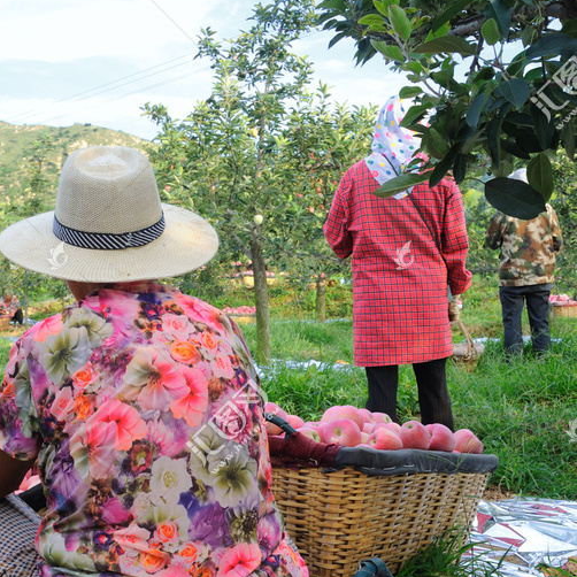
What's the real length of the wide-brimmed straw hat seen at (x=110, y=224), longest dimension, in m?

0.32

